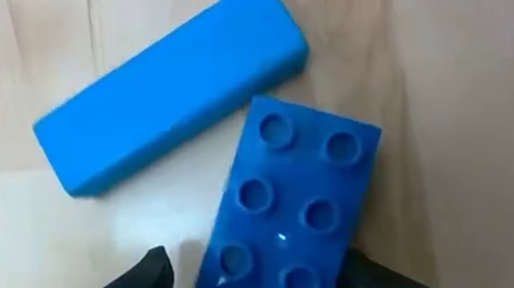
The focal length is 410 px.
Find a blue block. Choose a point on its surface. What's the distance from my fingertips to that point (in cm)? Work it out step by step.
Where the fingertips would meet: at (252, 272), depth ≈ 11.0 cm
Blue block: at (237, 50), depth ≈ 10.7 cm
Forward = object depth − fingertip depth = 10.7 − 11.0 = -0.3 cm
Right of the fingertips ≈ -0.4 cm
Down from the fingertips ≈ -5.9 cm
Distance = √(forward² + right² + down²) = √((-0.3)² + (-0.4)² + (-5.9)²) = 5.9 cm
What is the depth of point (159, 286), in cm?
8.6
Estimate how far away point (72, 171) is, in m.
0.112
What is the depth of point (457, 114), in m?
0.113
